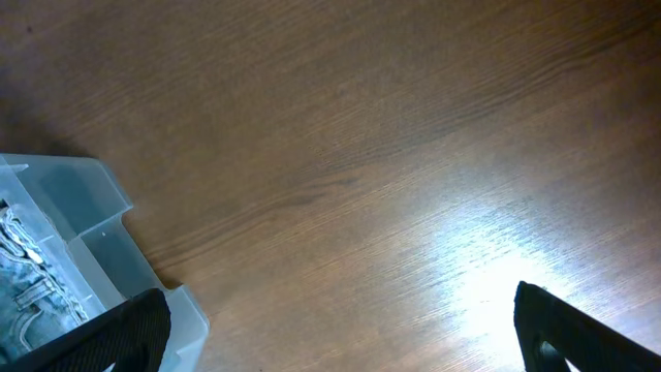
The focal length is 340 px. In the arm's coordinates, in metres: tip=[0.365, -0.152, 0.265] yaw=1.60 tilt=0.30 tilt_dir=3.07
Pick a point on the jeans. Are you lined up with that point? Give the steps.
Jeans: at (42, 313)
Spot straight below the gripper: (321, 183)
Offset right in the picture ≈ -0.237 m
Offset up in the picture ≈ -0.098 m
Picture right, in the arm's axes = (cos(yaw), sin(yaw)) = (cos(1.60), sin(1.60)) = (-0.029, 1.000)
Picture up, in the arm's axes = (-sin(yaw), cos(yaw)) = (-1.000, -0.029)
Move = offset right * picture right + offset up * picture up = -0.237 * (-0.029, 1.000) + (-0.098) * (-1.000, -0.029) = (0.105, -0.234) m
Goal = tip + move = (0.365, -0.152) + (0.105, -0.234) = (0.470, -0.386) m
Length of the move = sqrt(0.105^2 + (-0.234)^2) = 0.256 m
Lined up (within 0.02 m)? 0.256 >= 0.02, so no
